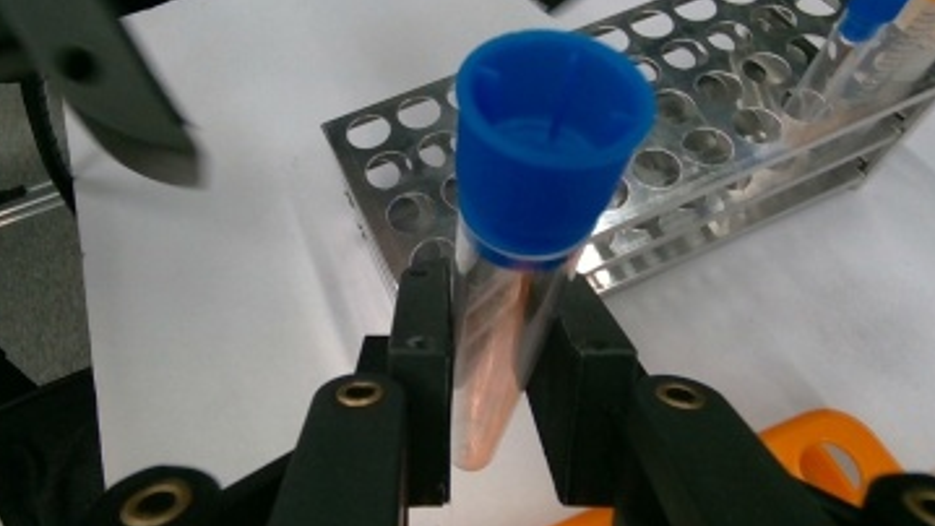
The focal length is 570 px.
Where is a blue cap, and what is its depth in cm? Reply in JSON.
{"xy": [553, 95], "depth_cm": 4.5}
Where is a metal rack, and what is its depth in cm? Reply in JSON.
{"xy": [730, 165], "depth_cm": 21.7}
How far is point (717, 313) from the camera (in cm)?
26.3
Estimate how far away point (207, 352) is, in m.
0.279
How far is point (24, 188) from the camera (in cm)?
124.1
